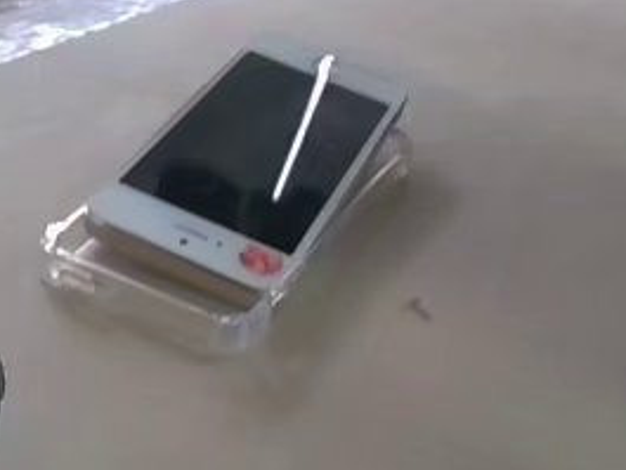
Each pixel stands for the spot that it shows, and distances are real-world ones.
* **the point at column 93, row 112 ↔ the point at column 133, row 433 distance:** 13.9 cm
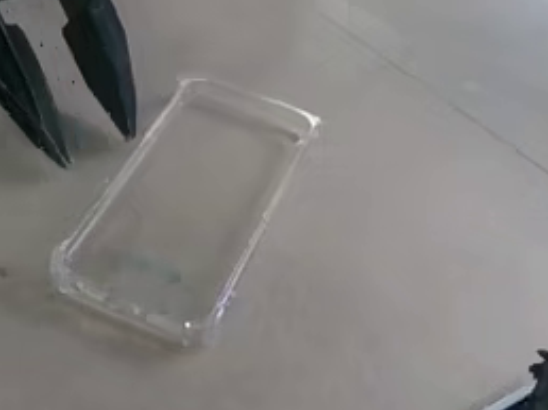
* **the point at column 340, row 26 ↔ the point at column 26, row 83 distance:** 16.0 cm
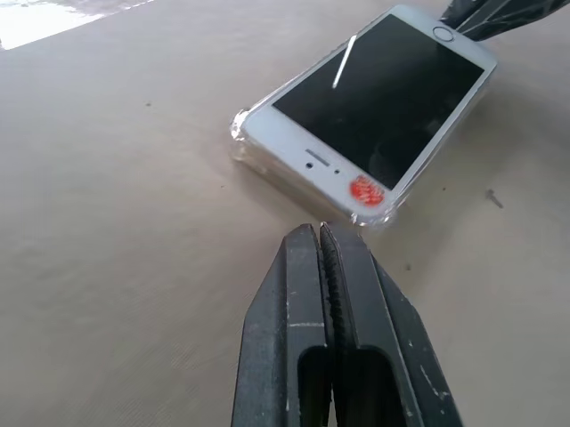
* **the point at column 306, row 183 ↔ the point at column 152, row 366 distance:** 6.7 cm
